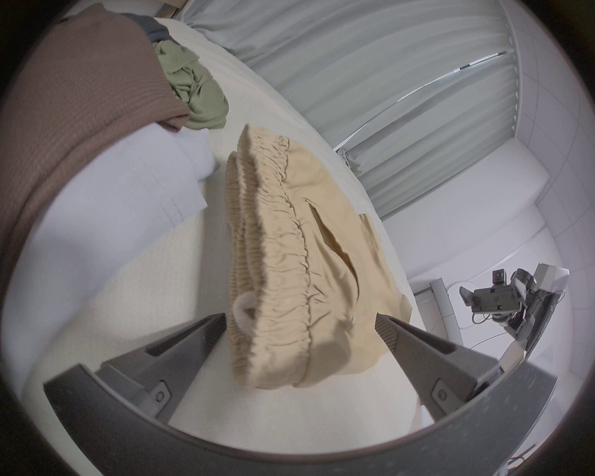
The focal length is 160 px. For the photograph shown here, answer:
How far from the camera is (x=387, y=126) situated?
104.0 cm

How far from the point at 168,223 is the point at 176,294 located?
0.034m

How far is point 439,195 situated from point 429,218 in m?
0.340

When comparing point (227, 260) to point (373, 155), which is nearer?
point (227, 260)

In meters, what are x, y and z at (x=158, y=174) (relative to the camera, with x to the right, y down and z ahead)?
(-0.062, -0.029, 0.054)

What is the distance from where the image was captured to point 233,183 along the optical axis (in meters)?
0.094

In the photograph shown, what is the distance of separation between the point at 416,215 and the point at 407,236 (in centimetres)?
30.0

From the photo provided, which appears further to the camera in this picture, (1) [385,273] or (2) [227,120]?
(1) [385,273]

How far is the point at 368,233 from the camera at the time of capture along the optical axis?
29.9cm

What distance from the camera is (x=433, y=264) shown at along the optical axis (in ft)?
5.524

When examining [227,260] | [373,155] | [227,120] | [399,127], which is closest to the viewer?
[227,260]

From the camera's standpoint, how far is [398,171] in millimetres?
1437

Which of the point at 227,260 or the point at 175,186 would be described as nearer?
the point at 175,186

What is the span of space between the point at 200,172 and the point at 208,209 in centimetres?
2.4

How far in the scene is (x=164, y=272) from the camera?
0.060 meters

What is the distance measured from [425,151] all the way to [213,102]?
1.893 meters

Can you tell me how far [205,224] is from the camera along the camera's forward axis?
3.53 inches

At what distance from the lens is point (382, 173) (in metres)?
1.470

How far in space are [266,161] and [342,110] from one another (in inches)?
49.51

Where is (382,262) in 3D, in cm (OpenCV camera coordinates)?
(16.2, 4.5, 28.1)

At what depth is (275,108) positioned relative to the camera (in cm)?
37.9

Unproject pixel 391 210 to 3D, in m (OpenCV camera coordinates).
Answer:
(1.231, -0.361, 1.904)

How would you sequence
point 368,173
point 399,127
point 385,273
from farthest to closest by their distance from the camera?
point 368,173 > point 399,127 > point 385,273
